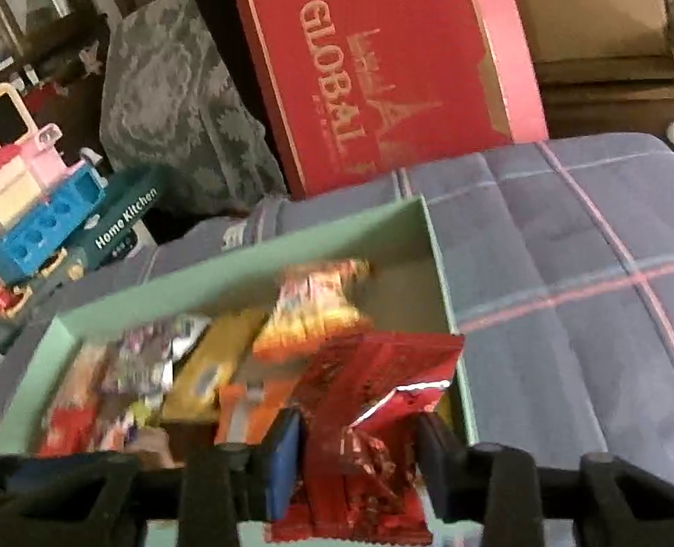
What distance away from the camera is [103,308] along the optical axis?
1.518ft

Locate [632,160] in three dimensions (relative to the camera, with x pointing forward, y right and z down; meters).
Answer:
(0.436, 0.287, -0.114)

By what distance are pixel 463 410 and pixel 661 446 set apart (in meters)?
0.114

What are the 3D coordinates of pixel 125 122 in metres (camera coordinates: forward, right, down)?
(1.127, -0.508, -0.365)

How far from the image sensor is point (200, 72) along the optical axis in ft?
3.215

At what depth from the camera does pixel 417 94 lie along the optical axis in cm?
58.3

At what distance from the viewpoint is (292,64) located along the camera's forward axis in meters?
0.615

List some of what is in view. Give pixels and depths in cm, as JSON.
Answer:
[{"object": "mint-green box", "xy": [234, 274], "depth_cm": 43.4}, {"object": "red foil packet", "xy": [373, 391], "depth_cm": 13.8}]

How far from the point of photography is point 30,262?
2.793 feet

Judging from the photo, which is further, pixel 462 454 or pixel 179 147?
pixel 179 147

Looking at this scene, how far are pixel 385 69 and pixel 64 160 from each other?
2.737 ft

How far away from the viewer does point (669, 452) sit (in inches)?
8.62

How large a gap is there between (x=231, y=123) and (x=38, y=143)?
420mm

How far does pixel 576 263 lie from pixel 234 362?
0.880 ft

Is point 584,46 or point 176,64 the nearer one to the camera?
point 584,46

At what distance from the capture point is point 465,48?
543 millimetres

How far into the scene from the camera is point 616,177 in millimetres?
418
